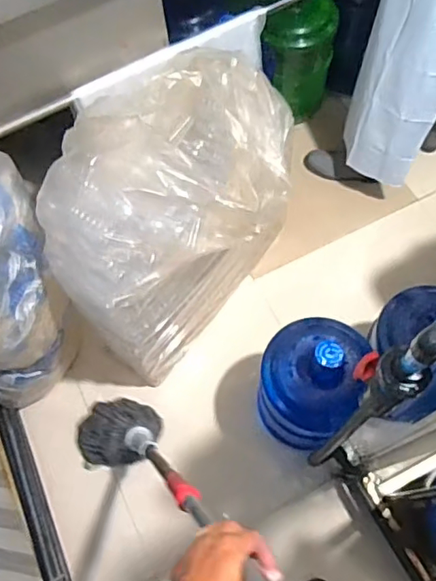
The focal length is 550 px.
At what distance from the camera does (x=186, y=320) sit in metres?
1.40

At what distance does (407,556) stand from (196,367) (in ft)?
2.31

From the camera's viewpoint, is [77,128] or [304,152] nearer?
[77,128]

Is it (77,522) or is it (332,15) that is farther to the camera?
(332,15)

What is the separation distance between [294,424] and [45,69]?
98.6cm

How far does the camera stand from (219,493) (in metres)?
1.48

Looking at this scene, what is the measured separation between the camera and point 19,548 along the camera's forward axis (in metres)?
1.39

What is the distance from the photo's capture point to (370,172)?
62.97 inches

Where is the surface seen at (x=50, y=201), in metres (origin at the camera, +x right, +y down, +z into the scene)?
(-0.322, -0.171, 1.051)

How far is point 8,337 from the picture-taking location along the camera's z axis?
3.736ft

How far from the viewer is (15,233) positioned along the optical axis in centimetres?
107.2

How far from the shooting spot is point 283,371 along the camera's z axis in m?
1.17

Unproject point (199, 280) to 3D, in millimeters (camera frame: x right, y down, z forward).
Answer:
(-44, -24, 1325)

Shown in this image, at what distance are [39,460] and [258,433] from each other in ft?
1.94

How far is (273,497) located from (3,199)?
39.81 inches

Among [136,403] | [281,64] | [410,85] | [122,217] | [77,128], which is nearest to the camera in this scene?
[122,217]

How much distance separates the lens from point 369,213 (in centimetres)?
173.3

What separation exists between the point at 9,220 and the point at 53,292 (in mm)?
207

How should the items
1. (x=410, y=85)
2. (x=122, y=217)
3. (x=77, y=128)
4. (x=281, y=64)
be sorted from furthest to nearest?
1. (x=281, y=64)
2. (x=410, y=85)
3. (x=77, y=128)
4. (x=122, y=217)

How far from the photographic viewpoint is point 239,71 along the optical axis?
45.02 inches

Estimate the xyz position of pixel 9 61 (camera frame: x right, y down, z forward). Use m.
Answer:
(-0.451, -0.495, 1.176)

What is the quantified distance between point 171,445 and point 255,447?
0.24 meters
